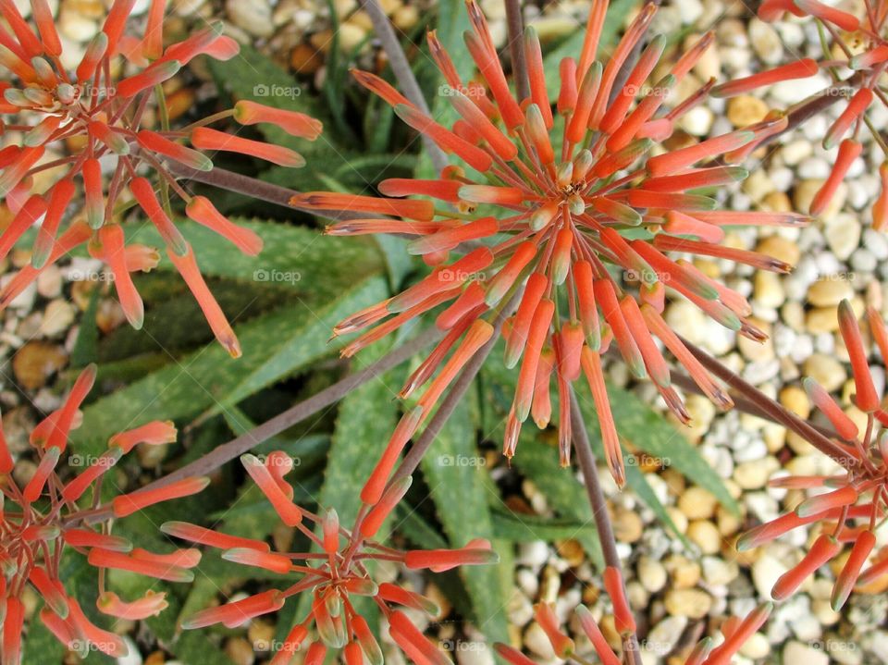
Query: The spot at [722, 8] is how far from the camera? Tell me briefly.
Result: It's roughly 0.720 m from the lens.
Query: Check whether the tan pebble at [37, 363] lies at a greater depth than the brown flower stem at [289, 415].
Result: Yes.
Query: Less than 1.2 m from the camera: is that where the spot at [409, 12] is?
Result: Yes.
